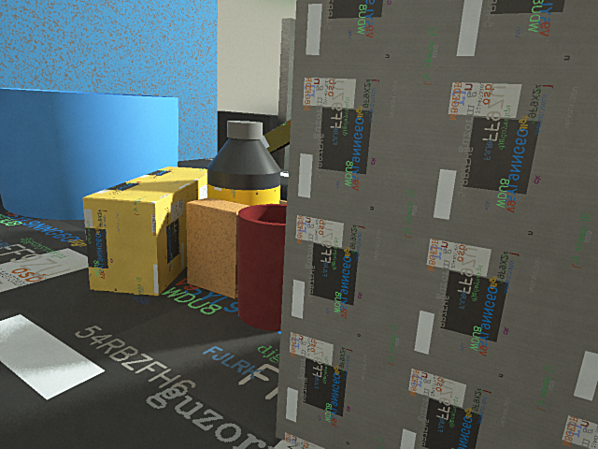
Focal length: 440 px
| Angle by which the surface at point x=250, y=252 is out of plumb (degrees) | 1 |
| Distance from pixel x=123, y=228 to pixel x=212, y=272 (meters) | 0.073 |
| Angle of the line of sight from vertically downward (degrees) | 74 |
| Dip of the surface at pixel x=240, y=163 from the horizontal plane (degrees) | 53 |
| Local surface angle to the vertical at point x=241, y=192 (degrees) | 1 |
